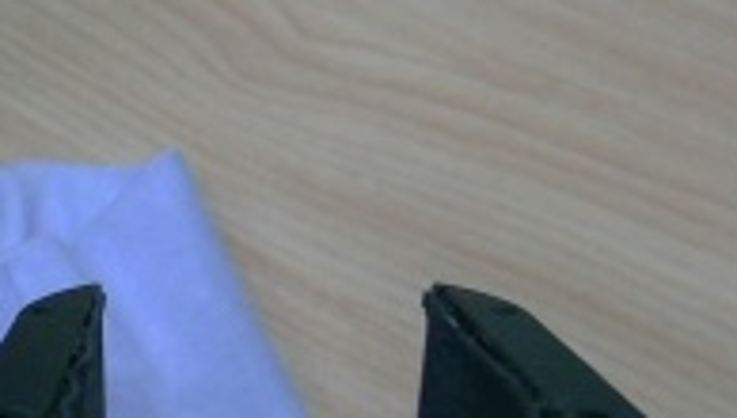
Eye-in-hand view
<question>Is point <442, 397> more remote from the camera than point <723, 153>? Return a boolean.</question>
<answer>False</answer>
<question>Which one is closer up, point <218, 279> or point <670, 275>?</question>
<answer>Point <218, 279></answer>
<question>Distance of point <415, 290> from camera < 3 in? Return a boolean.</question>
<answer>False</answer>
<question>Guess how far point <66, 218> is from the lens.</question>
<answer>Roughly 7.3 in</answer>
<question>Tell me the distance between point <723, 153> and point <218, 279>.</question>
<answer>Roughly 5.4 in</answer>
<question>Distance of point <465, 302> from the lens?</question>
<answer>Roughly 3.9 in</answer>
